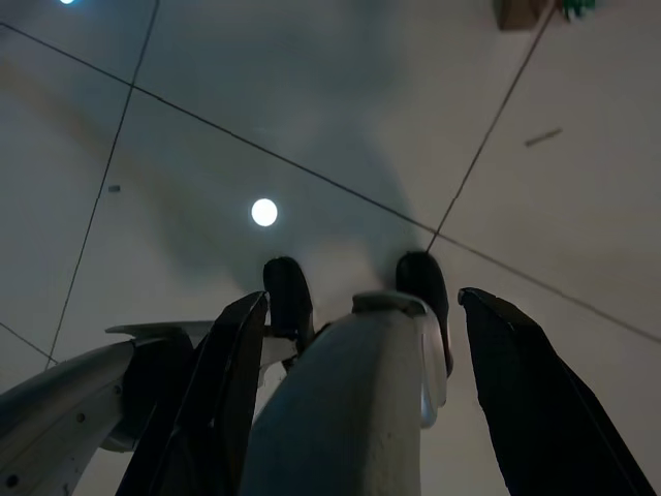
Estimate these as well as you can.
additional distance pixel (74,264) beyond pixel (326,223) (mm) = 151
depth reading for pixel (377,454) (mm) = 125
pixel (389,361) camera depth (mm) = 181
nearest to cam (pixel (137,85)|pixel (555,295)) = pixel (555,295)
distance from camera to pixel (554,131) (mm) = 536
